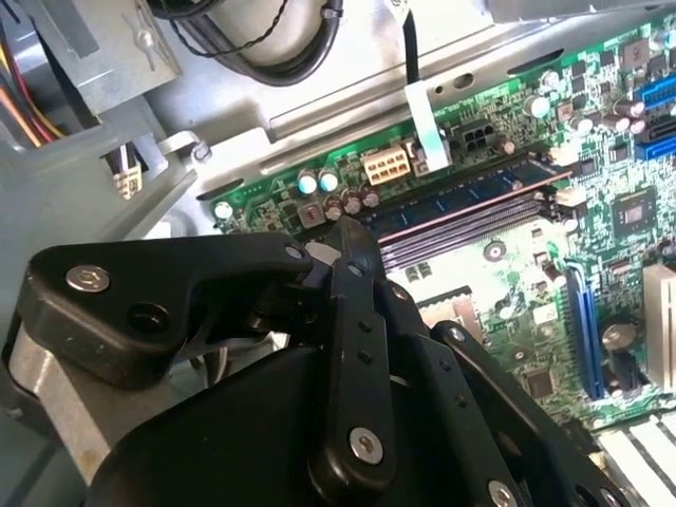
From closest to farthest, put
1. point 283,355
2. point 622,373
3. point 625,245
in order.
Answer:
point 283,355 < point 625,245 < point 622,373

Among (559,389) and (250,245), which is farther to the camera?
(559,389)

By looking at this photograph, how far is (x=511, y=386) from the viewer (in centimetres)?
10.4

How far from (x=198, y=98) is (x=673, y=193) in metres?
0.235

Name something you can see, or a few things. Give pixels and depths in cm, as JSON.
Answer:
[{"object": "dark ram", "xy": [471, 193], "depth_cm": 17.7}]

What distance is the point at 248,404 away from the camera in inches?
2.72

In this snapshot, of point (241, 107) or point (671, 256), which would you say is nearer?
point (241, 107)

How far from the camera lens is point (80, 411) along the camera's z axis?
6.0 centimetres

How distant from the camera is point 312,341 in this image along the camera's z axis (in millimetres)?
100

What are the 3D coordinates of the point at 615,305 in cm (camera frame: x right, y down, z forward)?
(15.9, 3.0, 23.6)

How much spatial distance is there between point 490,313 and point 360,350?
0.563 feet

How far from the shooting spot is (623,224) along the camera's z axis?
212mm

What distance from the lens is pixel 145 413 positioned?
64 mm

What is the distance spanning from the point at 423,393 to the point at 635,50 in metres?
0.180

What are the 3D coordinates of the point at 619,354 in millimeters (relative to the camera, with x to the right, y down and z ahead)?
(168, 61, 247)

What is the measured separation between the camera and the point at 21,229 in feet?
0.302

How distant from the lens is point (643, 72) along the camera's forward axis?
0.180 metres
